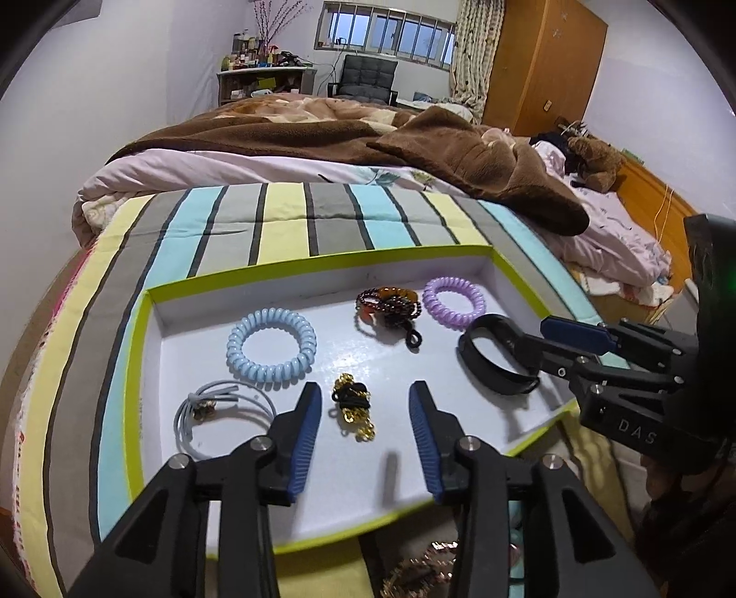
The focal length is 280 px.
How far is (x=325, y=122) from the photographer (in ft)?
1.926

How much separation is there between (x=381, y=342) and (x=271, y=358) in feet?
0.230

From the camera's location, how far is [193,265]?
204 mm

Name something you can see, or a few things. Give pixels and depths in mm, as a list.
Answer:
- white tray (156, 349): 143 mm

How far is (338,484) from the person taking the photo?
0.399 ft

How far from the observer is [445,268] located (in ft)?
0.754

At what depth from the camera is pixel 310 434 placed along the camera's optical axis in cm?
9.5

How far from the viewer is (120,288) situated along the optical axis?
0.568ft

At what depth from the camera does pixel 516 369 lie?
0.187 metres

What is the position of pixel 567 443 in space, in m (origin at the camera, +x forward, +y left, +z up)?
(0.152, -0.150, -0.093)

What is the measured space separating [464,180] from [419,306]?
19.03 inches

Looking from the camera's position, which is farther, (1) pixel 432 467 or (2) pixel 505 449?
(2) pixel 505 449

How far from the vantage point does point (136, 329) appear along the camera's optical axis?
122 mm

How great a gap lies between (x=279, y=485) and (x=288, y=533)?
0.068m

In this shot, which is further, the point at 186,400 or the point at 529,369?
the point at 529,369

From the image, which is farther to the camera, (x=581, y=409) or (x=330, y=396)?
(x=330, y=396)

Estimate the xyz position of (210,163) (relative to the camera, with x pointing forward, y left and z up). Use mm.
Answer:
(410, 280, 281)

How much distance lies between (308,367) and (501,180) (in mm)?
577
